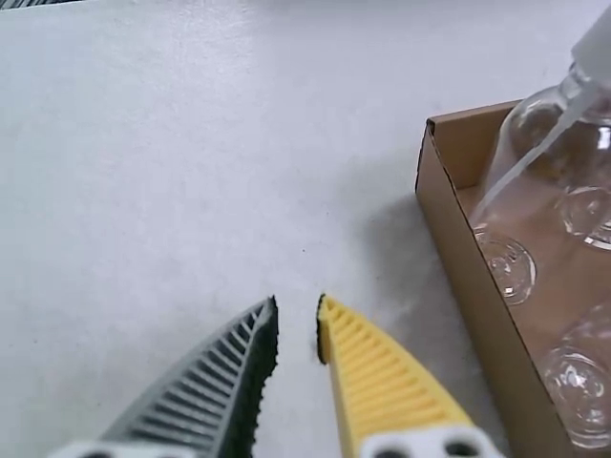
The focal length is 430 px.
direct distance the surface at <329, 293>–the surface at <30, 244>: 16.1 cm
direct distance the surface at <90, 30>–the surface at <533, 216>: 33.7 cm
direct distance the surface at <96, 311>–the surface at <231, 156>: 10.9 cm
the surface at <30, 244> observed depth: 22.9 cm
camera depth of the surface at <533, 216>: 20.6 cm
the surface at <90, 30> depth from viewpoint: 33.3 cm
